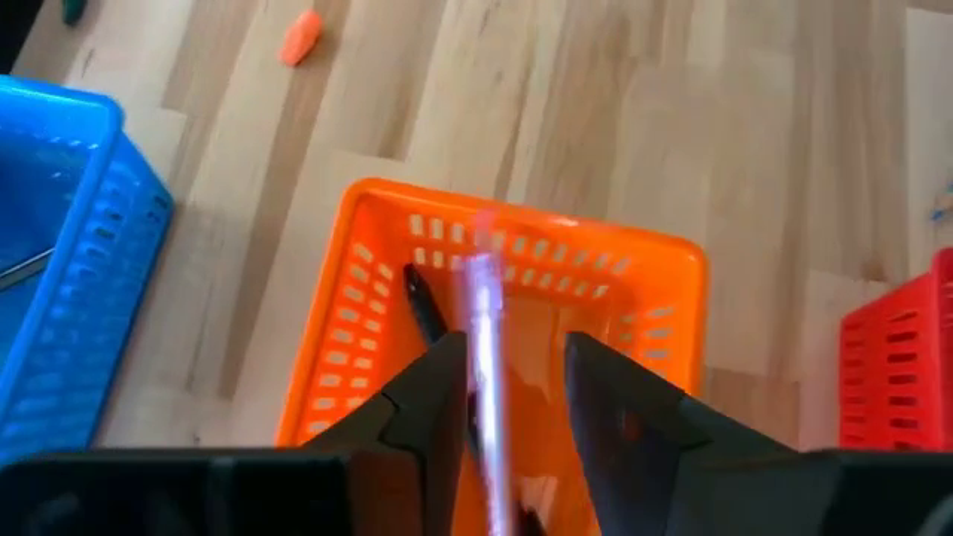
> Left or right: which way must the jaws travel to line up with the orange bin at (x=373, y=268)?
left
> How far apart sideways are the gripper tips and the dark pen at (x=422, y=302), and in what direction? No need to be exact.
left 3 centimeters
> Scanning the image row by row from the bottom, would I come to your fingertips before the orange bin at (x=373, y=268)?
yes
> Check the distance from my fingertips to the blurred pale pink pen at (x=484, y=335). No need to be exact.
6 centimeters
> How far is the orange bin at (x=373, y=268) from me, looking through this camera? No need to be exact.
17 centimeters
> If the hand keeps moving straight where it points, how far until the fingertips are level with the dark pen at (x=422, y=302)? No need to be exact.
7 centimeters
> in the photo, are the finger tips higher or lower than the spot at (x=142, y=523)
higher
